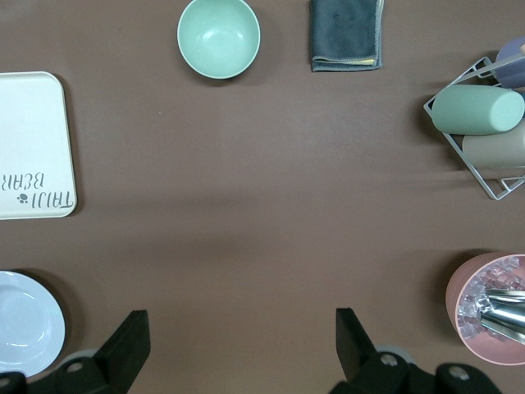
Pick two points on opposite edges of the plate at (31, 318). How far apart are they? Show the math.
True size ~ 19.1 cm
Edge pixels: (32, 279), (32, 374)
Size in the image = 374 - 279 = 95 px
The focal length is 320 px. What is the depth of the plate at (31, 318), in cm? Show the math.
Distance from the camera = focal length * true size / size in the image = 320 * 19.1 / 95 = 64.3 cm
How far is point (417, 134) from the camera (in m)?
0.579
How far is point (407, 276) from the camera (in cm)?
61.2
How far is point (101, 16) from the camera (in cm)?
56.2
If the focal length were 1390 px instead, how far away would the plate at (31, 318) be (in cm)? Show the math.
Distance from the camera = focal length * true size / size in the image = 1390 * 19.1 / 95 = 279.5 cm
